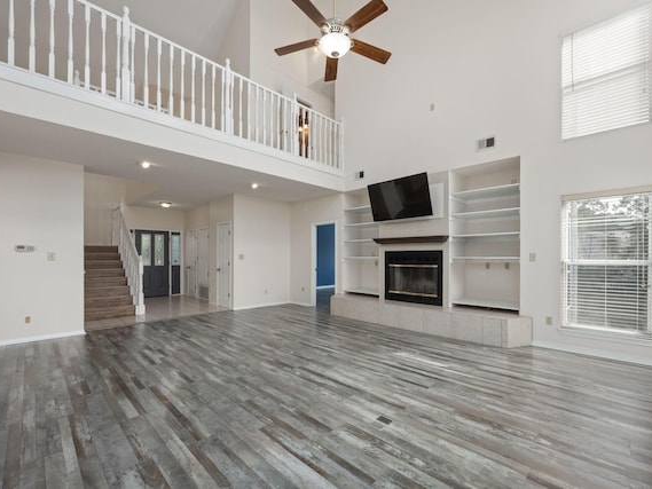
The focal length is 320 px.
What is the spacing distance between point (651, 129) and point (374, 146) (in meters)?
4.23

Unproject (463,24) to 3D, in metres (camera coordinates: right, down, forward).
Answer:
(2.31, -3.69, 5.27)

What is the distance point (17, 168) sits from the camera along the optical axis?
4939mm

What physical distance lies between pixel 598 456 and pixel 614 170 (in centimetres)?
350

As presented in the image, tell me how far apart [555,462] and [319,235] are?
10294 millimetres

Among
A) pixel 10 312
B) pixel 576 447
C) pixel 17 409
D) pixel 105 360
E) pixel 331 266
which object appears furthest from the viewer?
pixel 331 266

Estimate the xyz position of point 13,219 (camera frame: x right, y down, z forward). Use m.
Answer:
(-4.62, -0.37, 4.89)

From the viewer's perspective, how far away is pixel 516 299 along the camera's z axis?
513cm

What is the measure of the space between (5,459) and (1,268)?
3864mm

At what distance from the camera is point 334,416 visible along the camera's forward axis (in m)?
2.60

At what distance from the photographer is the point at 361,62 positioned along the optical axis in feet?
22.9

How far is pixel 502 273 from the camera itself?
5.31 m

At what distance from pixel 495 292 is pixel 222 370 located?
4.48m

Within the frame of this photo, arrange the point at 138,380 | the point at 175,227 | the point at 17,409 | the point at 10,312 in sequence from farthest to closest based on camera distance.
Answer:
1. the point at 175,227
2. the point at 10,312
3. the point at 138,380
4. the point at 17,409

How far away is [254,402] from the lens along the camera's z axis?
2.86 metres

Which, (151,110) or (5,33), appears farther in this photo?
(5,33)

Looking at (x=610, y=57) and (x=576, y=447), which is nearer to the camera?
(x=576, y=447)

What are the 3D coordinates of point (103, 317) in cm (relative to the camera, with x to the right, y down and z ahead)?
(-446, 148, 659)

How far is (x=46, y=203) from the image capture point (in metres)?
5.16

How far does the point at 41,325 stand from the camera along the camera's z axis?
199 inches

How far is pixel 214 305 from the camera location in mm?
8136

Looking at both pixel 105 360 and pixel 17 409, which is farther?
pixel 105 360

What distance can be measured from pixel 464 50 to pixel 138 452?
6613mm
